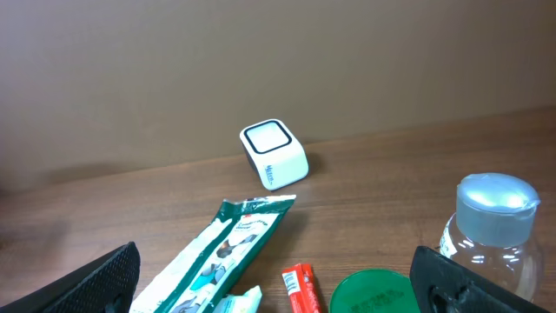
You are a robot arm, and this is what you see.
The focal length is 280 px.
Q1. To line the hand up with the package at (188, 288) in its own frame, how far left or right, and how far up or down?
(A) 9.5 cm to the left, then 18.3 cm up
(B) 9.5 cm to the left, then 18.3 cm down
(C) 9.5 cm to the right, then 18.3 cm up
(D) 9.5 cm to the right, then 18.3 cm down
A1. (B)

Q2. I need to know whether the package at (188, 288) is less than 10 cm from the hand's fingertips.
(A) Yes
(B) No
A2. (B)

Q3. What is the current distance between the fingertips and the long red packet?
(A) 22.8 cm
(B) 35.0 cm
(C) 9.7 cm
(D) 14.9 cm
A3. (A)

